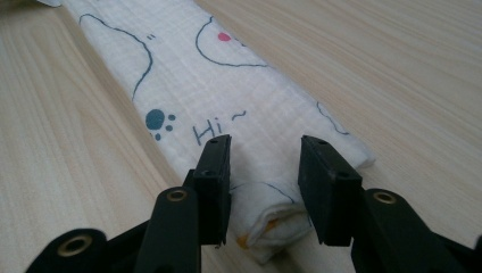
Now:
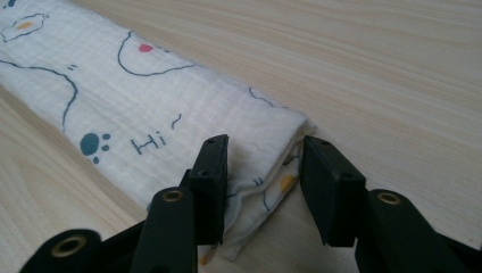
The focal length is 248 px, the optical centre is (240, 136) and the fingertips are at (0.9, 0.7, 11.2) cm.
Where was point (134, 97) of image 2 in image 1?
[203, 80]
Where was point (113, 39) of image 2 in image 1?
[194, 20]
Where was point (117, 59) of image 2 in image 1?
[195, 41]
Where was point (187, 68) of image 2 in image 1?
[260, 67]
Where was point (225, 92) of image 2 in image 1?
[294, 101]
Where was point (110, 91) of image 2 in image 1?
[181, 68]
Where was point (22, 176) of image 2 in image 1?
[80, 124]
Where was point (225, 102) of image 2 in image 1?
[292, 112]
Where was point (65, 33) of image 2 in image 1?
[151, 4]
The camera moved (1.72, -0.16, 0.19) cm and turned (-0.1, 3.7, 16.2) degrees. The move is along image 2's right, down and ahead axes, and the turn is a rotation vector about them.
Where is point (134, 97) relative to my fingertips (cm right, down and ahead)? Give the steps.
In image 1: (203, 80)
Lens distortion: small
Without the rotation = (203, 80) rotated by (0.1, -3.7, -16.2) degrees = (172, 94)
Shift in x = 172 - 134 = 38 px
Pixels from centre = 172 - 240 = -68 px
Depth = (focal length * move right - pixels from centre * move ahead) / shift = (248 * 1.72 - (-68) * 0.19) / 38 = (426.56 - (-12.92)) / 38 = 439.48 / 38 = 11.6 cm
Right of the camera = (x - centre x) * depth / focal length = (134 - 240) * 11.6 / 248 = -5.0 cm
Down from the camera = (y - centre y) * depth / focal length = (97 - 136) * 11.6 / 248 = -1.8 cm
Offset = (right, down, depth) - fingertips = (-5.0, -1.8, 11.6) - (0.9, 0.7, 11.2) = (-5.9, -2.5, 0.4) cm
If I closed now, would that point be between the fingertips? no
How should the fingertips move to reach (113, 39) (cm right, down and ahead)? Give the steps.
In image 1: (194, 20)
Lens distortion: small
Without the rotation = (194, 20) rotated by (0.1, -3.7, -16.2) degrees = (146, 37)
Shift in x = 146 - 113 = 33 px
Pixels from centre = 146 - 240 = -94 px
Depth = (focal length * move right - pixels from centre * move ahead) / shift = (248 * 1.72 - (-94) * 0.19) / 33 = (426.56 - (-17.86)) / 33 = 444.42 / 33 = 13.5 cm
Right of the camera = (x - centre x) * depth / focal length = (113 - 240) * 13.5 / 248 = -6.9 cm
Down from the camera = (y - centre y) * depth / focal length = (39 - 136) * 13.5 / 248 = -5.3 cm
Offset = (right, down, depth) - fingertips = (-6.9, -5.3, 13.5) - (0.9, 0.7, 11.2) = (-7.8, -6.0, 2.3) cm
If I closed now, would that point be between the fingertips? no
